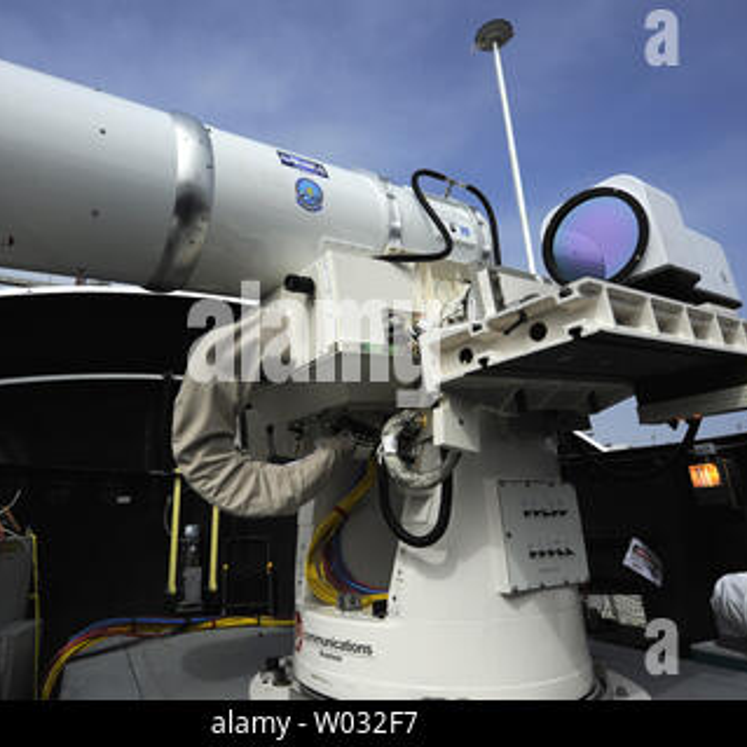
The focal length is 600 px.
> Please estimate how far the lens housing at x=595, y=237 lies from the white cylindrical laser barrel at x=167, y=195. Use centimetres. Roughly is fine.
151 cm
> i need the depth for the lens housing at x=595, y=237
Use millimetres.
2106 mm
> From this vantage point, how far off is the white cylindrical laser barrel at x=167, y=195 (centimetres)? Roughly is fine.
212 cm
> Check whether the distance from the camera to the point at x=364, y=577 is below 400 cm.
yes
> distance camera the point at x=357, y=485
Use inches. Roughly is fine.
102 in
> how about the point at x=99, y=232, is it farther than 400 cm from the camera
no
